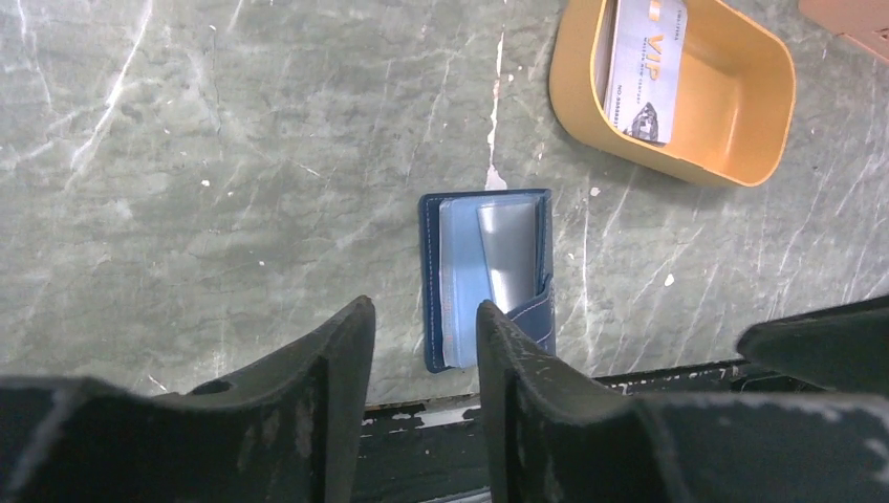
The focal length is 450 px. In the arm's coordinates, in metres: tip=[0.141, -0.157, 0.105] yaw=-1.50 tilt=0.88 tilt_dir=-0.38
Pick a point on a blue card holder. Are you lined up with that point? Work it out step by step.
Blue card holder: pixel (449, 217)
Where the gripper would land, going straight down: (342, 266)
Gap right in the picture ≈ 0.054 m
Gap up in the picture ≈ 0.026 m
Picture right, in the arm's axes = (cos(yaw), sin(yaw)) = (cos(-1.50), sin(-1.50)) = (0.071, -0.997)
Picture up, in the arm's axes = (-sin(yaw), cos(yaw)) = (0.997, 0.071)
Move = gap right × picture right + gap up × picture up = 0.054 × (0.071, -0.997) + 0.026 × (0.997, 0.071) = (0.030, -0.052) m
Target = tip + move = (0.141, -0.157) + (0.030, -0.052) = (0.171, -0.209) m
Distance to move = √(0.030² + (-0.052)²) = 0.060 m
Lined up (within 0.02 m)? 0.060 ≥ 0.02, so no
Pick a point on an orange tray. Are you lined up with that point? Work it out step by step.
Orange tray: pixel (736, 99)
Where the gripper would land, going straight down: (342, 266)
Gap right in the picture ≈ 0.303 m
Gap up in the picture ≈ 0.117 m
Picture right, in the arm's axes = (cos(yaw), sin(yaw)) = (cos(-1.50), sin(-1.50)) = (0.071, -0.997)
Picture up, in the arm's axes = (-sin(yaw), cos(yaw)) = (0.997, 0.071)
Move = gap right × picture right + gap up × picture up = 0.303 × (0.071, -0.997) + 0.117 × (0.997, 0.071) = (0.138, -0.294) m
Target = tip + move = (0.141, -0.157) + (0.138, -0.294) = (0.279, -0.451) m
Distance to move = √(0.138² + (-0.294)²) = 0.325 m
Lined up (within 0.02 m)? 0.325 ≥ 0.02, so no
